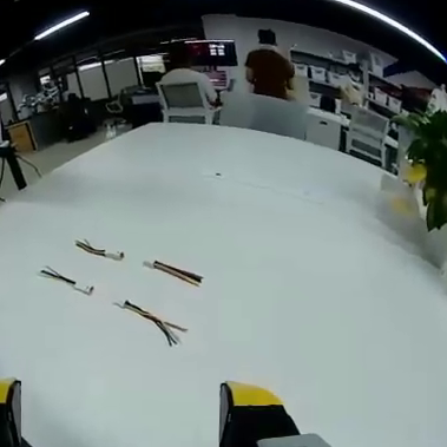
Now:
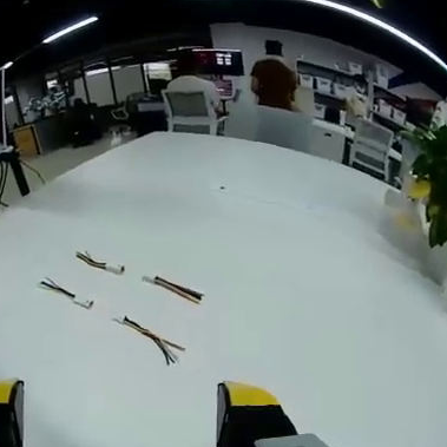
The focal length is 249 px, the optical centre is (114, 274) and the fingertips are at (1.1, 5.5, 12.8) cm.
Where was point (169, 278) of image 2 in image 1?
[168, 263]
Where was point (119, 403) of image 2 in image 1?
[122, 387]
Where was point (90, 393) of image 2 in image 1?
[92, 378]
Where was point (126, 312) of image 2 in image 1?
[127, 296]
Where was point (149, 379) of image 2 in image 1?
[151, 361]
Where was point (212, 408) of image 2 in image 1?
[215, 406]
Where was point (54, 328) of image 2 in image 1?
[55, 315]
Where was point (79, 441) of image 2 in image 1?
[82, 432]
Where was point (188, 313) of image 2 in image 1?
[188, 295]
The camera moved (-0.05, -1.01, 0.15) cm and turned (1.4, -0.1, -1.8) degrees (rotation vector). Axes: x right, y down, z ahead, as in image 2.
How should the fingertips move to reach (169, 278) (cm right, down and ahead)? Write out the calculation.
Match in image 1: (168, 263)
Lens distortion: small
With the camera's turn undone = (168, 263) rotated by (-1.4, 0.1, 1.8) degrees = (169, 271)
Disparity in y = 271 - 278 = -7 px, too small to triangulate
Estimated depth ~ 32.4 cm
Right of the camera ~ 7.3 cm
Down from the camera ~ 0.6 cm
From the fingertips = (right, down, depth) - fingertips = (7.3, 0.6, 32.4) - (1.1, 5.5, 12.8) = (6.2, -4.9, 19.6) cm
Between the fingers? no
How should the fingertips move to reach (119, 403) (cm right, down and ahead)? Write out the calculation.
Match in image 1: (122, 387)
Lens distortion: too large to triangulate
Estimated depth ~ 21.3 cm
Right of the camera ~ 0.5 cm
Down from the camera ~ 12.3 cm
From the fingertips = (right, down, depth) - fingertips = (0.5, 12.3, 21.3) - (1.1, 5.5, 12.8) = (-0.6, 6.8, 8.5) cm
Between the fingers? no
